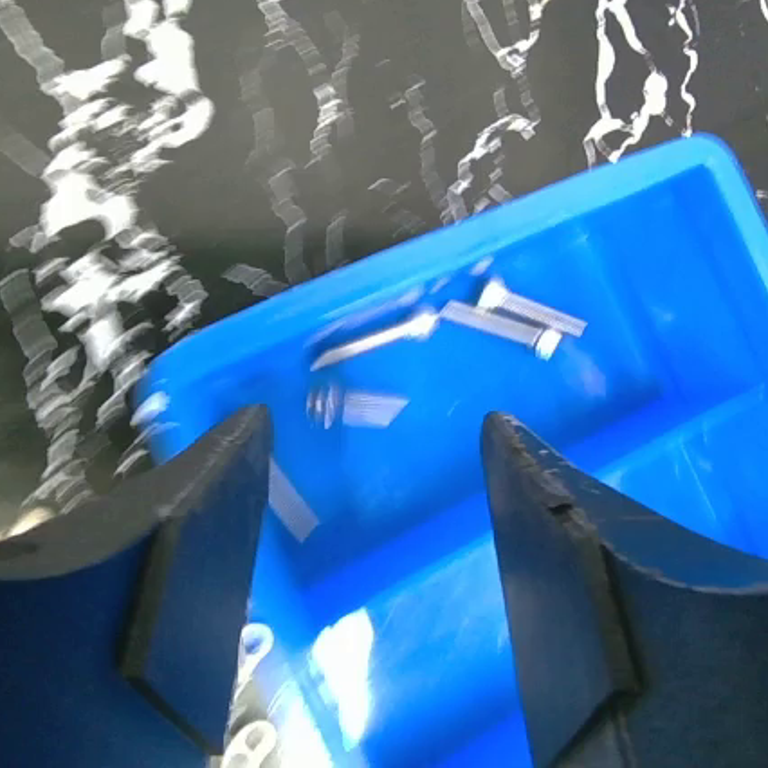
The screw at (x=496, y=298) is fixed in place; which horizontal direction should the bright blue rectangular plastic tray at (x=696, y=397) be shifted to reach it?
left
Is 25 cm of forward travel too little to carry the fingertips to the point where they line up with the screw? (Y/N)
N
